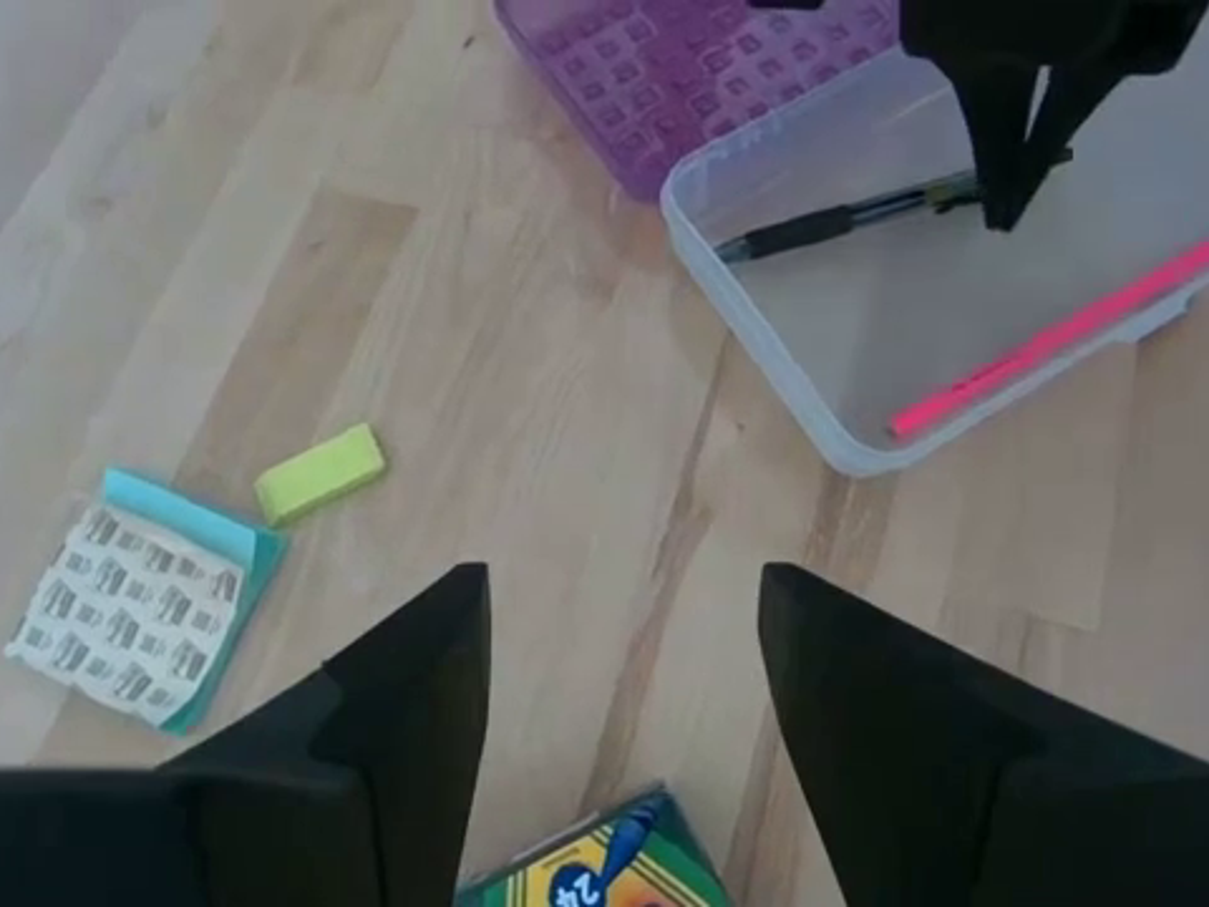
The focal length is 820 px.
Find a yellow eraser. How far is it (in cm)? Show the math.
Position in the image: (333, 467)
Opposite edges: (261, 503), (379, 446)
Span in pixels = √((379 - 261)² + (503 - 446)²) = 131 px
Real span ≈ 4.8 cm
Depth = focal length × real span / span in pixels = 820 × 4.8 / 131 = 30.0 cm
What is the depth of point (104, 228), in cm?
36.3
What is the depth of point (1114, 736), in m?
0.062
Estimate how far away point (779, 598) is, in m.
0.098
